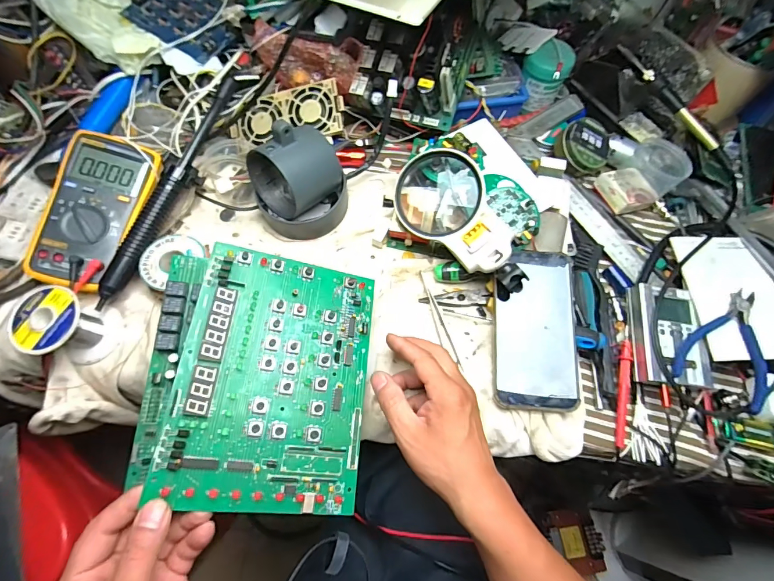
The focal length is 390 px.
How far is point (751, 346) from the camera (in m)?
0.376
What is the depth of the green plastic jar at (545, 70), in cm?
52.9
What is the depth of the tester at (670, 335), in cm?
41.0
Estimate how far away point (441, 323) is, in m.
0.425
